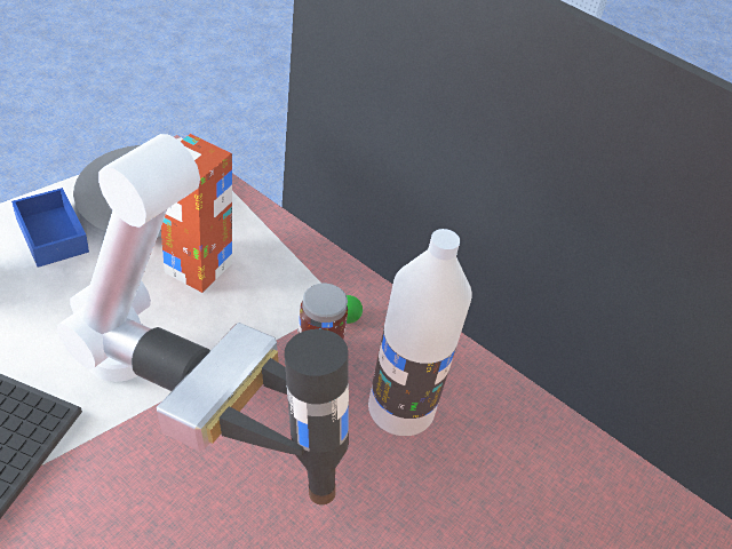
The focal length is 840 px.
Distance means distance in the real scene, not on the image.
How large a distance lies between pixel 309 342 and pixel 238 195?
0.59 metres

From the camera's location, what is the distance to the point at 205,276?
1174 millimetres

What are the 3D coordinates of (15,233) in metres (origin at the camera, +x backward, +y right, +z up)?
(-1.226, -0.511, 0.059)

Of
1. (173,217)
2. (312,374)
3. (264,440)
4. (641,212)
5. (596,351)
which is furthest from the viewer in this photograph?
(596,351)

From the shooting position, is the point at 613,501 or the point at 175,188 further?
the point at 613,501

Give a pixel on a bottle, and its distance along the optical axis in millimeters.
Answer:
[318,406], 795 millimeters

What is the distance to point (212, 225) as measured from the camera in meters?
1.12

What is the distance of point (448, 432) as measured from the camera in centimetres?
108.1

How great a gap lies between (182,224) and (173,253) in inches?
2.72

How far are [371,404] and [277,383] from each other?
200 millimetres

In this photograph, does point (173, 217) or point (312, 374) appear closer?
point (312, 374)

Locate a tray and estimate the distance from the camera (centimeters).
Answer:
(50, 227), 123.9 centimeters

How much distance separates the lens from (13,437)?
98.6 cm

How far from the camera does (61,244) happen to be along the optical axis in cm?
118.0

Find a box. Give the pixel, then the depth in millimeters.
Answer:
(201, 221), 1093 millimeters

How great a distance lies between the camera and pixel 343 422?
833 millimetres

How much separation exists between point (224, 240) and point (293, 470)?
0.34 meters

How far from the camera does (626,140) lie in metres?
1.20

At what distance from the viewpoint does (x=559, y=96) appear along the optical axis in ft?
4.04

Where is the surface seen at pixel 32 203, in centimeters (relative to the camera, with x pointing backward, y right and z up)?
(-123.6, -49.0, 10.5)
